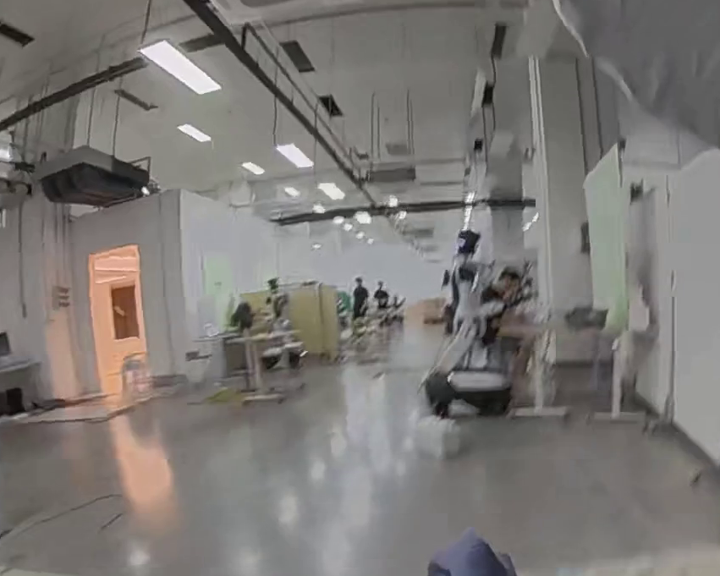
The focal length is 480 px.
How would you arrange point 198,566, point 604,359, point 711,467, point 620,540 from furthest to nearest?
point 604,359 > point 711,467 > point 198,566 > point 620,540

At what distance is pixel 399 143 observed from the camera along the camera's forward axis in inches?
282.86

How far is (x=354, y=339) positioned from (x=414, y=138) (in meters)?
3.16

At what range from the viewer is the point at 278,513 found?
90.44 inches

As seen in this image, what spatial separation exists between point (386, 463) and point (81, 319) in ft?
19.65

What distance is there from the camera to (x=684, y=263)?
8.150ft

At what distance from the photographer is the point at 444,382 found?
12.087 feet

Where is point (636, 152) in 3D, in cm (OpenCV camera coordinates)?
(320.9, -182.7, 511.7)

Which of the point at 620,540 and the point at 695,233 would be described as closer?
the point at 620,540

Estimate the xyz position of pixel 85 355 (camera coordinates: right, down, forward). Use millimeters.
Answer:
(-4254, 772, 6712)

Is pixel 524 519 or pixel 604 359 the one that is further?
pixel 604 359

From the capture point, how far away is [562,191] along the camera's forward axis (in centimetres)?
522.7

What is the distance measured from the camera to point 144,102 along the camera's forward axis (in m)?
7.00

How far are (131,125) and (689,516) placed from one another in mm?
8272

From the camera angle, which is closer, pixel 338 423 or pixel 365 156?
pixel 338 423

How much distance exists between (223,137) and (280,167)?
43.57 inches

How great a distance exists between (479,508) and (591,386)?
2.71m

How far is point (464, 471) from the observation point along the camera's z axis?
255.8 centimetres

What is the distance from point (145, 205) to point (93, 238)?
1004 millimetres

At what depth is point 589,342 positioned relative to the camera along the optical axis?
4.82 metres

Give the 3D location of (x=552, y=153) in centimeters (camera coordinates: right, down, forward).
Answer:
(215.7, -167.9, 530.3)

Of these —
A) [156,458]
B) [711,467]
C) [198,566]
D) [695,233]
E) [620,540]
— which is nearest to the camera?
[620,540]

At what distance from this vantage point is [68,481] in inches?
121.03
